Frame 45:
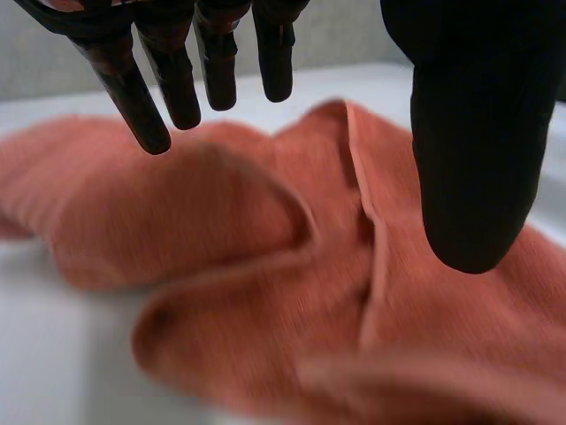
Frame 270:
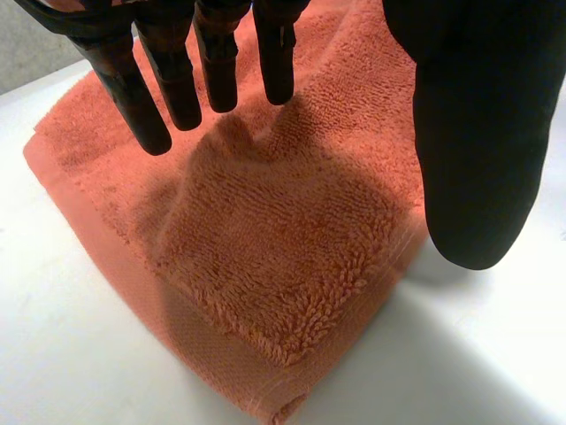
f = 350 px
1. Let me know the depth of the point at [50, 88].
0.559 m.
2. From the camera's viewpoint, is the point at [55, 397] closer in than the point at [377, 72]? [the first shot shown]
Yep.
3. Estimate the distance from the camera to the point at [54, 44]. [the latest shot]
0.622 m.
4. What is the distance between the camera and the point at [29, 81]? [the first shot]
0.599 m.
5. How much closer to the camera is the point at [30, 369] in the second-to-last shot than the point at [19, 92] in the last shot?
0.398 m.
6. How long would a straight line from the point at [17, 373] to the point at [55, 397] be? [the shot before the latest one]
0.031 m.
